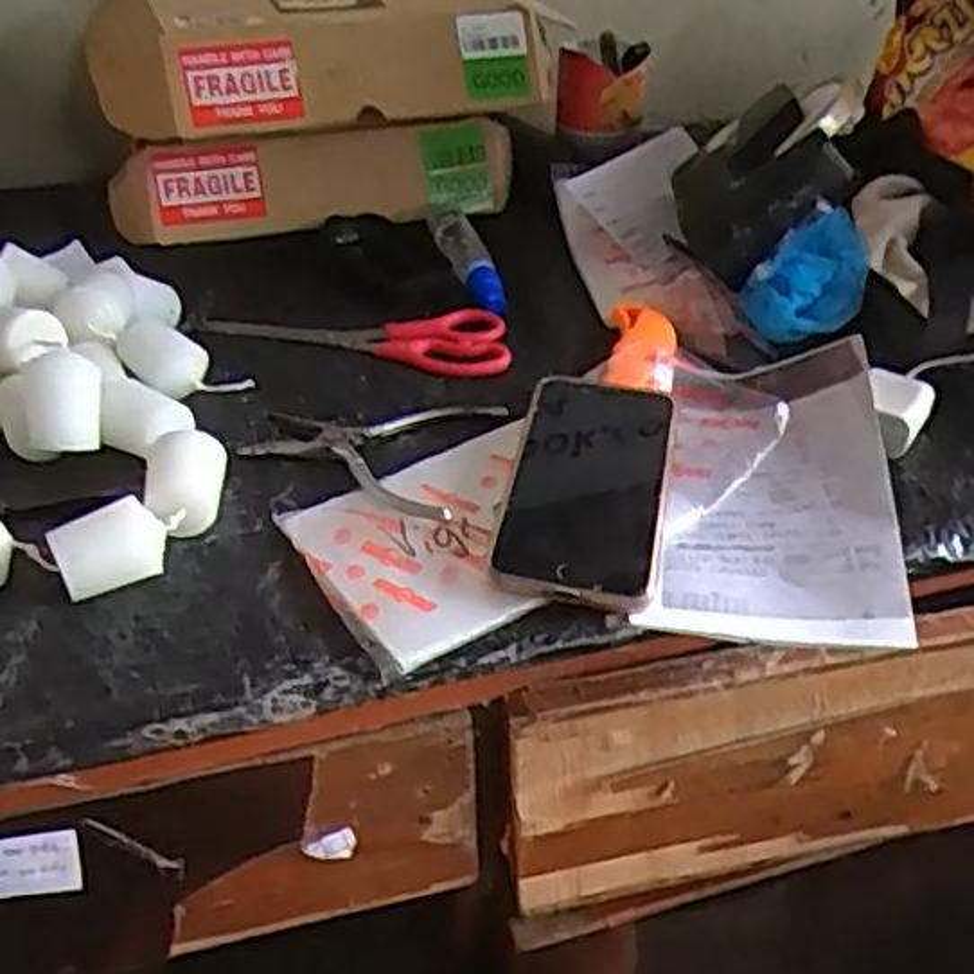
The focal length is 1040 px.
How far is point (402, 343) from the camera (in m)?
0.657
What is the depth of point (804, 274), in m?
0.630
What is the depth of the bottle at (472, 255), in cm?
72.2
